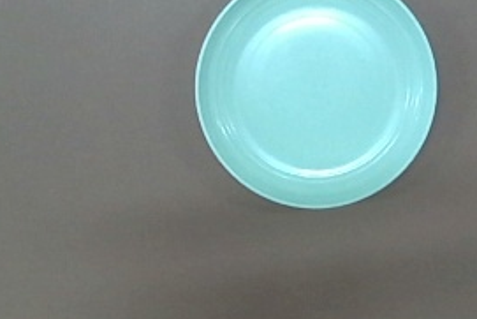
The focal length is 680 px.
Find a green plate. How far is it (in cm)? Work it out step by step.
Location: (317, 87)
Endpoints: (196, 88), (437, 88)
Size in pixels = 437 − 196 = 241 px
Physical size ≈ 19.8 cm
Distance = focal length × physical size ÷ size in pixels = 680 × 19.8 ÷ 241 = 55.9 cm
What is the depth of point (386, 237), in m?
0.607
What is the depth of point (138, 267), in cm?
61.0
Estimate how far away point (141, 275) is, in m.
0.612
